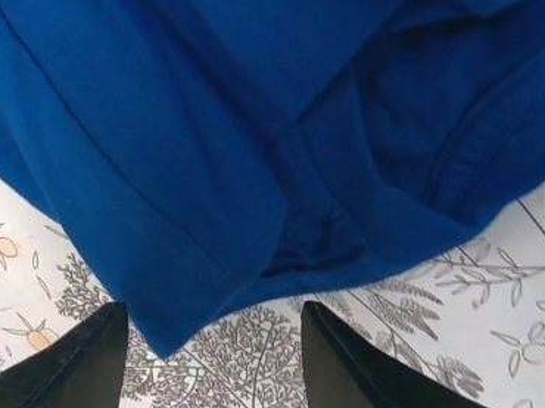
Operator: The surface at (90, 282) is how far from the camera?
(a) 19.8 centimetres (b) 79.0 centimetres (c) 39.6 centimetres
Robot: (a) 19.8 centimetres
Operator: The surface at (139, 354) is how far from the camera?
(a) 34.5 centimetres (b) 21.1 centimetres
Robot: (b) 21.1 centimetres
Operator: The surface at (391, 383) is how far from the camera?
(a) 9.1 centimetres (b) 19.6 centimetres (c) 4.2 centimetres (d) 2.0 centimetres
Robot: (a) 9.1 centimetres
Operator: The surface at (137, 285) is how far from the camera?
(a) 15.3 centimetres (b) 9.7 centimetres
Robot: (a) 15.3 centimetres
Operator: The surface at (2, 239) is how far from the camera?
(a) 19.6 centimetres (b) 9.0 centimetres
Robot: (a) 19.6 centimetres
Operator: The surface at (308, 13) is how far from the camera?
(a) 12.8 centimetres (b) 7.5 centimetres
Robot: (a) 12.8 centimetres
